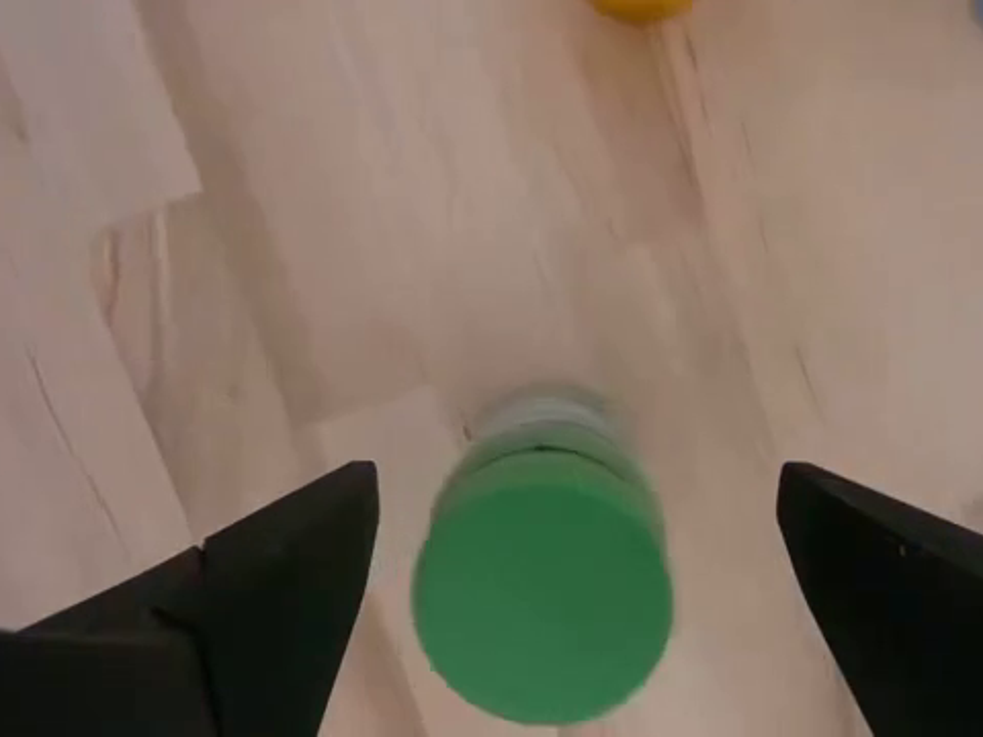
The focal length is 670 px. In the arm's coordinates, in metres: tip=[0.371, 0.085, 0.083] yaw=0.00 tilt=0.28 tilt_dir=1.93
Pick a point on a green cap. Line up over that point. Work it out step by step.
Green cap: pixel (543, 584)
Going straight down, the gripper lands at: (588, 486)
Offset right in the image: about -0.006 m
Offset up in the image: about -0.014 m
Image right, in the arm's axes = (cos(yaw), sin(yaw)) = (cos(0.00), sin(0.00)) = (1.000, 0.000)
Image up, in the arm's axes = (-sin(yaw), cos(yaw)) = (0.000, 1.000)
Move = offset right * image right + offset up * image up = -0.006 * (1.000, 0.000) + (-0.014) * (0.000, 1.000) = (-0.006, -0.014) m
Target = tip + move = (0.371, 0.085) + (-0.006, -0.014) = (0.365, 0.071) m
Length of the move = sqrt((-0.006)^2 + (-0.014)^2) = 0.015 m
Already lined up (within 0.02 m)? 0.015 < 0.02, so yes
